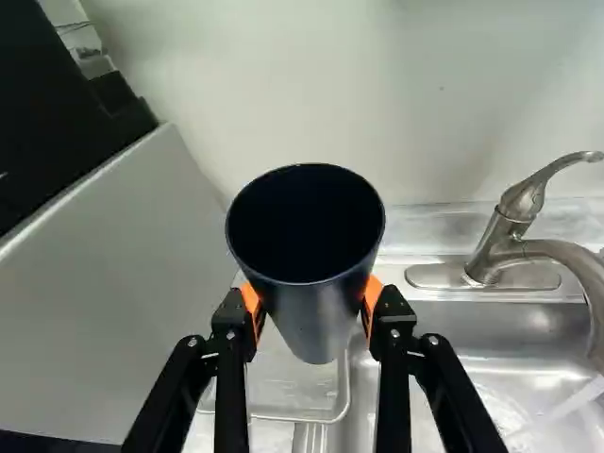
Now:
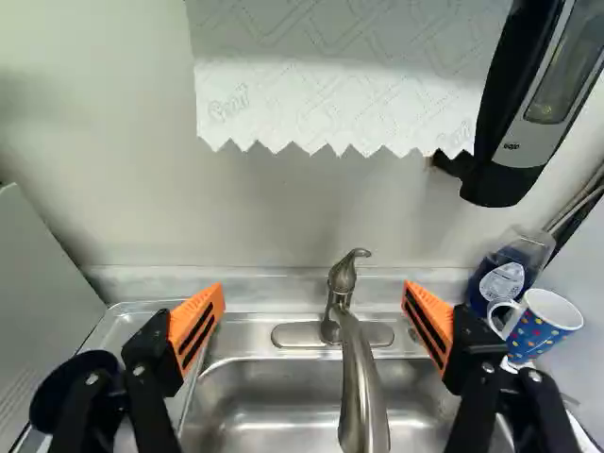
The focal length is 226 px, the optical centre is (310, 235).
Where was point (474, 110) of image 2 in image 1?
out of view
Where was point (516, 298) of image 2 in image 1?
out of view
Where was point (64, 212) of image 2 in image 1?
[202, 159]
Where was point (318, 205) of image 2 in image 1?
[479, 116]
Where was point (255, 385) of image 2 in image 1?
hidden
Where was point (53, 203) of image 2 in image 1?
[192, 150]
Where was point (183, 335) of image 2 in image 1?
moved
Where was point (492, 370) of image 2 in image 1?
on the gripper
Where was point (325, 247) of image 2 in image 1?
[472, 176]
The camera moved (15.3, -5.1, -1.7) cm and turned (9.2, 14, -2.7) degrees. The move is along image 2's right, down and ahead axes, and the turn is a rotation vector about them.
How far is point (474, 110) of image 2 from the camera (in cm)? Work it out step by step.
Match in image 1: out of view, so can't triangulate
Estimated depth ≈ 16.2 cm
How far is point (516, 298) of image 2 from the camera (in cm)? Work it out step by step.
Match in image 1: out of view, so can't triangulate
Estimated depth ≈ 45.1 cm
